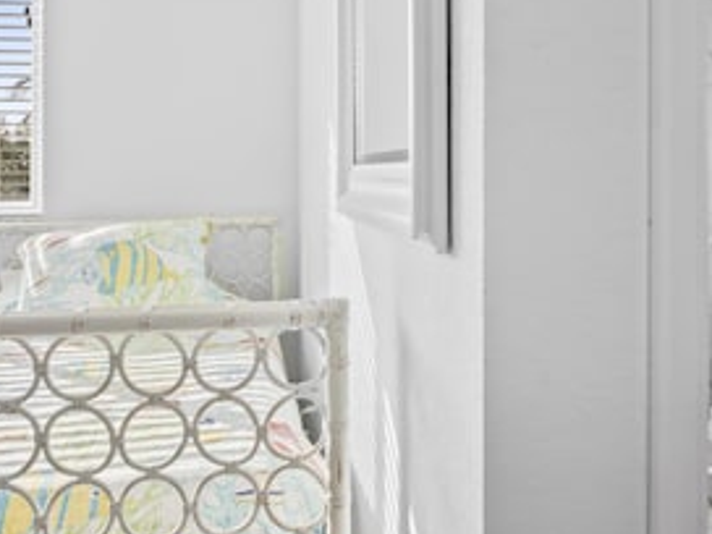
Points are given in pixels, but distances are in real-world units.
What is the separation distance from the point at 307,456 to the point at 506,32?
973 millimetres

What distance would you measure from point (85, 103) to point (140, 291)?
32.8 inches

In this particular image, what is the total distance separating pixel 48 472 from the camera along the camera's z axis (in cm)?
181

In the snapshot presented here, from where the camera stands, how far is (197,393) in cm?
228

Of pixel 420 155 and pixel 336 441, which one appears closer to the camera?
pixel 420 155

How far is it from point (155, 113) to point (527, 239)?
8.83ft

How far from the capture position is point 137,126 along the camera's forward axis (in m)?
3.46

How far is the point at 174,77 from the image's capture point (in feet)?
11.3

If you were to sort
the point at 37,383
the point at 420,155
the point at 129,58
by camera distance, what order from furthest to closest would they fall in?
the point at 129,58
the point at 37,383
the point at 420,155

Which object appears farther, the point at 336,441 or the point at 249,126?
the point at 249,126

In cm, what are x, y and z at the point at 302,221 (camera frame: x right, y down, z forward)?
(-18, -16, 331)

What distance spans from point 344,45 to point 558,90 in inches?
43.4

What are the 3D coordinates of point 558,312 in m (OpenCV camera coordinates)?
(0.21, 0.05, 0.98)

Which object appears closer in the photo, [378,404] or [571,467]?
[571,467]

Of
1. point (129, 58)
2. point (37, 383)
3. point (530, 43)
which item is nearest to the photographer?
point (530, 43)

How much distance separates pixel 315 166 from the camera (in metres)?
2.78

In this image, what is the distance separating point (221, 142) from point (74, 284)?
79 centimetres

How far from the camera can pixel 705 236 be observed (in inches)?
38.1

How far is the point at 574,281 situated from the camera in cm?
97

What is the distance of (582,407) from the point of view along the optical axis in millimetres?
986

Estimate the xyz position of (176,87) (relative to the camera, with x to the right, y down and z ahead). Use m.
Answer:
(-0.63, -0.64, 3.46)

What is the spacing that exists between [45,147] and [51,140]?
3 centimetres

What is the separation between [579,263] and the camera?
973mm
